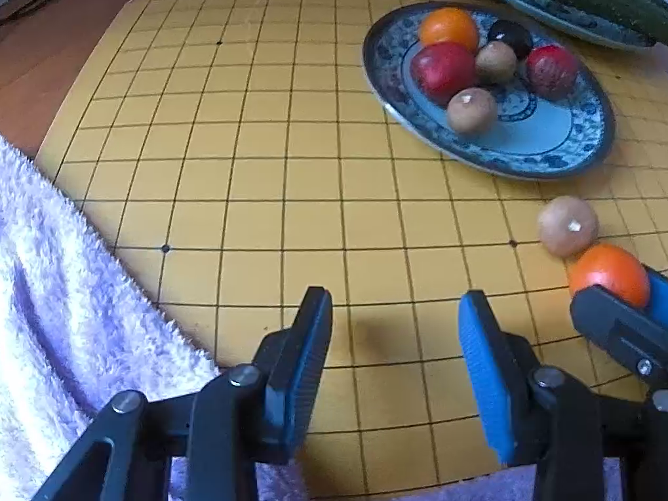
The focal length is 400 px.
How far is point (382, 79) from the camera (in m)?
0.197
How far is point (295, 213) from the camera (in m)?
0.159
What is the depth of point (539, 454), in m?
0.062
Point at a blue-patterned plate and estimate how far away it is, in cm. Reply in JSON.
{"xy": [538, 140], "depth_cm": 20.2}
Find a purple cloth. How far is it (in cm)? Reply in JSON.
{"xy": [86, 329], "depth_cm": 10.4}
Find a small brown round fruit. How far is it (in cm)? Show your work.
Position in the image: (472, 107)
Endpoints: (446, 112), (496, 109)
Apparent span = √((496 − 446)² + (112 − 109)²) = 50 px
Actual span ≈ 2.3 cm
Distance = focal length × actual span ÷ apparent span = 400 × 2.3 ÷ 50 = 18.4 cm
